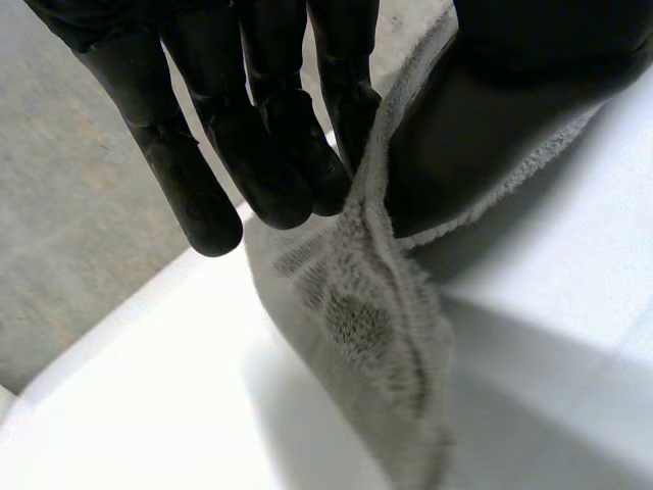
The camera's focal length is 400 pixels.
[request] how far away is pixel <64, 135> from the camera in this shot
Report lengths in centimeters.
[reply] approximately 49.8 cm
[request] how far away is pixel <67, 112> from the camera in this shot
Report lengths in centimeters.
[reply] approximately 49.6 cm
[request] how far away is pixel <51, 157> from the camera in this shot
Report lengths in centimeters.
[reply] approximately 49.5 cm
[request] how far away is pixel <136, 254> from the camera in this shot
Report lengths in centimeters.
[reply] approximately 55.3 cm
[request] how far away is pixel <402, 17> from the camera in this shot
Report lengths in centimeters.
[reply] approximately 67.3 cm
[request] how far away is pixel <80, 123> from the camera in this shot
Report lengths in centimeters.
[reply] approximately 50.3 cm
[request] From this vantage point, how far off is pixel <111, 150> (centimeters)?
[reply] approximately 52.2 cm
